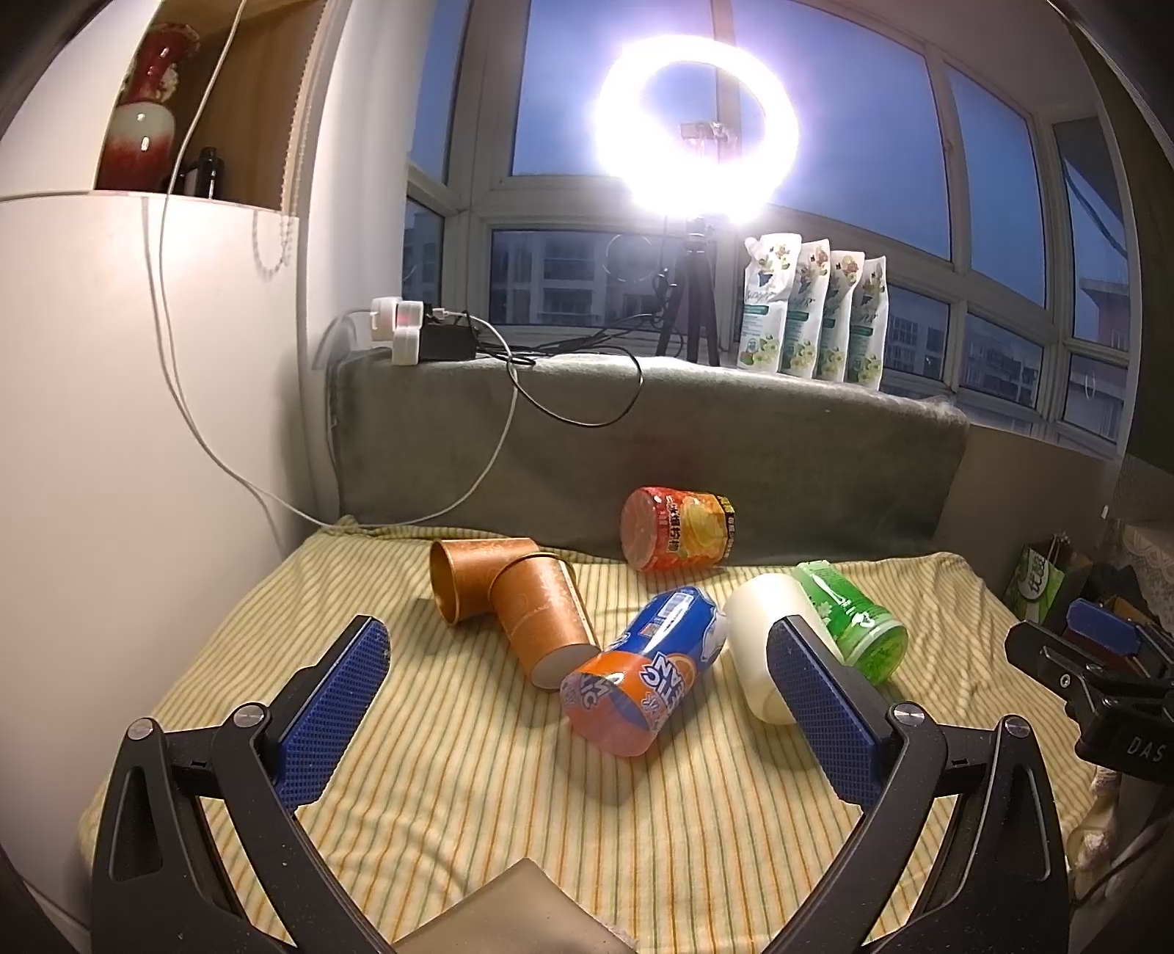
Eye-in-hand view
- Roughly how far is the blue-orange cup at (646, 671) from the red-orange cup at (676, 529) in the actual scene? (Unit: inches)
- 7.5 in
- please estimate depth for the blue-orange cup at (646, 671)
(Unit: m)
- 0.236 m
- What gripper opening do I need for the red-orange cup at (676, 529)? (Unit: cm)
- 7.7 cm
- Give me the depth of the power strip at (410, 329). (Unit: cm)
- 45.0 cm
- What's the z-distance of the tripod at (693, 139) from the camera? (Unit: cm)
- 50.0 cm
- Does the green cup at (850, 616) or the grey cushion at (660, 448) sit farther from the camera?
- The grey cushion
